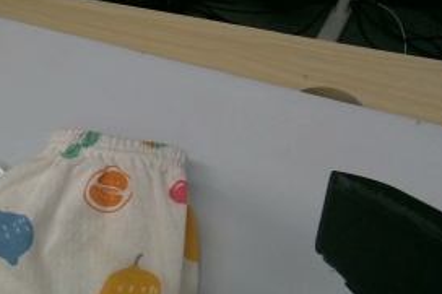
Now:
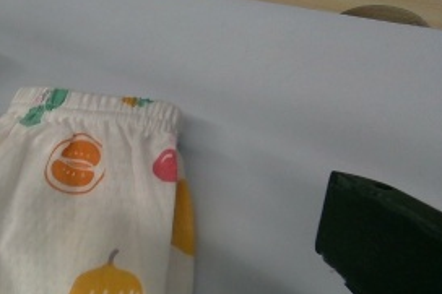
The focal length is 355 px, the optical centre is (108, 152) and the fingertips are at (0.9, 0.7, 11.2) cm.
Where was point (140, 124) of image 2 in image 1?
[158, 161]
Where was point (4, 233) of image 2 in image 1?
[47, 241]
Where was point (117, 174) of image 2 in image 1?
[142, 197]
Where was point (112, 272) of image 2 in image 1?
[137, 271]
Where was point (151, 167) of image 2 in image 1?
[167, 192]
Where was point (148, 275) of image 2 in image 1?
[166, 274]
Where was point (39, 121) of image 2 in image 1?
[78, 154]
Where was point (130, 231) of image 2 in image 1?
[152, 240]
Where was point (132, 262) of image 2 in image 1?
[153, 264]
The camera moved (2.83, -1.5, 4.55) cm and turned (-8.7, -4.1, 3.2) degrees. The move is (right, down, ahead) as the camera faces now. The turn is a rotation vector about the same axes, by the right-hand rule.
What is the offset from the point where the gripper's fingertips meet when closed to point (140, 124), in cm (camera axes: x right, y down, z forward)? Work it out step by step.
Match in image 1: (158, 161)
Lens distortion: small
With the camera's turn undone = (158, 161) rotated by (8.7, 4.1, -3.2) degrees = (184, 103)
Parallax in x = 184 - 140 = 44 px
Pixels from centre = 184 - 108 = 76 px
Depth = (focal length × move right - pixels from centre × move ahead) / parallax = (355 × 2.83 - 76 × 4.55) / 44 = (1004.65 - 345.8) / 44 = 658.85 / 44 = 15.0 cm
Right of the camera = (x - centre x) × depth / focal length = (140 - 108) × 15.0 / 355 = 1.4 cm
Down from the camera = (y - centre y) × depth / focal length = (124 - 152) × 15.0 / 355 = -1.2 cm
From the fingertips = (right, down, depth) - fingertips = (1.4, -1.2, 15.0) - (0.9, 0.7, 11.2) = (0.5, -1.9, 3.8) cm
Between the fingers? no
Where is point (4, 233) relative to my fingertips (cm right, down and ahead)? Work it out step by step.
Match in image 1: (47, 241)
Lens distortion: small
With the camera's turn undone = (47, 241) rotated by (8.7, 4.1, -3.2) degrees = (78, 187)
Parallax in x = 78 - 4 = 74 px
Pixels from centre = 78 - 108 = -30 px
Depth = (focal length × move right - pixels from centre × move ahead) / parallax = (355 × 2.83 - (-30) × 4.55) / 74 = (1004.65 - (-136.5)) / 74 = 1141.15 / 74 = 15.4 cm
Right of the camera = (x - centre x) × depth / focal length = (4 - 108) × 15.4 / 355 = -4.5 cm
Down from the camera = (y - centre y) × depth / focal length = (233 - 152) × 15.4 / 355 = 3.5 cm
From the fingertips = (right, down, depth) - fingertips = (-4.5, 3.5, 15.4) - (0.9, 0.7, 11.2) = (-5.4, 2.8, 4.2) cm
Between the fingers? no
